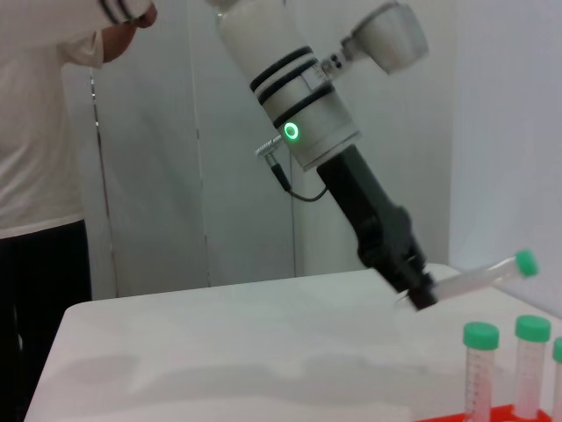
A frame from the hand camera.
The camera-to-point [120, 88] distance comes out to 6.5 feet.
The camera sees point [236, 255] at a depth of 7.1 feet.
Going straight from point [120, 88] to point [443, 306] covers 5.3 feet.
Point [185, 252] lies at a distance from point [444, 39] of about 4.5 feet.
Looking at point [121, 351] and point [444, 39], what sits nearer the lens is point [121, 351].
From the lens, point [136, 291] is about 6.9 feet away.
